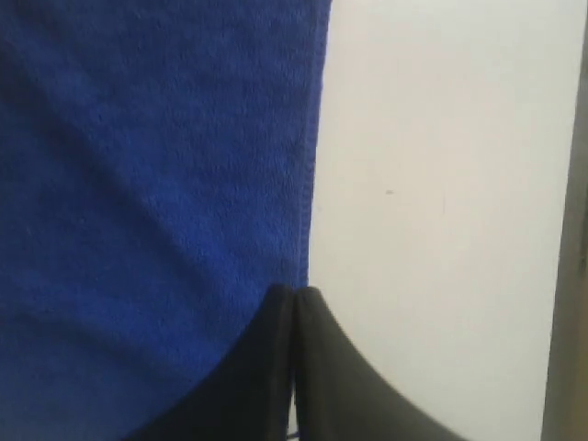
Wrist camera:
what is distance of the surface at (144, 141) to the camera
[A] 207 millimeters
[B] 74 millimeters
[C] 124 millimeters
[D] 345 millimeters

[A]

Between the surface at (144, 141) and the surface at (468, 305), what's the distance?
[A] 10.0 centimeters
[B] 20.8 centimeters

[B]

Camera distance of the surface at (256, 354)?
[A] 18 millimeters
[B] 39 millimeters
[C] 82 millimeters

[C]

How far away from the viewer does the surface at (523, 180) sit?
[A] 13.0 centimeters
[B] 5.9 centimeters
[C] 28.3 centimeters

[C]

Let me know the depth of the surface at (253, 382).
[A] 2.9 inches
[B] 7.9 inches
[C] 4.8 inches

[A]

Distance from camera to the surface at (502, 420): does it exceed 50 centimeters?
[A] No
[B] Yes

[A]

